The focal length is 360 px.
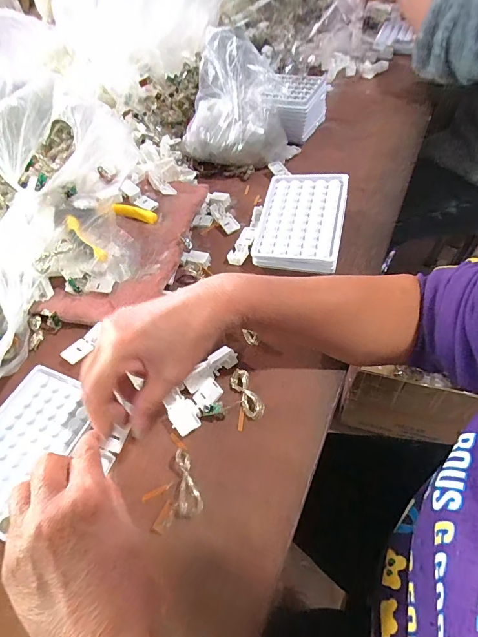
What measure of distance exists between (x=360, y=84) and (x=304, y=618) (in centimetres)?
84.3

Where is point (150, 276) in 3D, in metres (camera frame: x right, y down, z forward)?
(-0.098, -0.046, 0.399)

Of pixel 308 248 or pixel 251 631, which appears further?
pixel 308 248

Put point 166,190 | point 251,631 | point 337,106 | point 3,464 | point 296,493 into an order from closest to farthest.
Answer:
point 251,631, point 296,493, point 3,464, point 166,190, point 337,106

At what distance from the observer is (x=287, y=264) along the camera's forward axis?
1.344 ft

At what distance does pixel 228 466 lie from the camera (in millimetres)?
301

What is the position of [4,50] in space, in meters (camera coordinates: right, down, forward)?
(-0.482, -0.551, 0.747)

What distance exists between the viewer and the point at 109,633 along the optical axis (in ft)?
0.612

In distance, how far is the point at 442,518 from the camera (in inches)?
8.87

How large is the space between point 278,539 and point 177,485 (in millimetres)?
86

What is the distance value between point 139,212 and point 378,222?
0.299 m

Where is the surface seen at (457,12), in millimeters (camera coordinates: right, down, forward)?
(337, -472, 560)

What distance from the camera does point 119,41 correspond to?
69.3 centimetres

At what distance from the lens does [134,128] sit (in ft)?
2.022

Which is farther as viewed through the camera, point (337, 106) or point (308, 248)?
point (337, 106)

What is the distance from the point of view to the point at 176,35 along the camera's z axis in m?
0.662

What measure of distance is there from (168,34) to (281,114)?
0.302 meters

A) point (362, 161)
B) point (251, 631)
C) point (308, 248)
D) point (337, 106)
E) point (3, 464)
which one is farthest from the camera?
point (337, 106)

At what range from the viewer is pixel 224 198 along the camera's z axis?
0.510 meters

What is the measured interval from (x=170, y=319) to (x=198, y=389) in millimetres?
109

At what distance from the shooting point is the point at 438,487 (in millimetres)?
239

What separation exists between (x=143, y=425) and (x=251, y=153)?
42.9 cm

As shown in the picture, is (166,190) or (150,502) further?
(166,190)
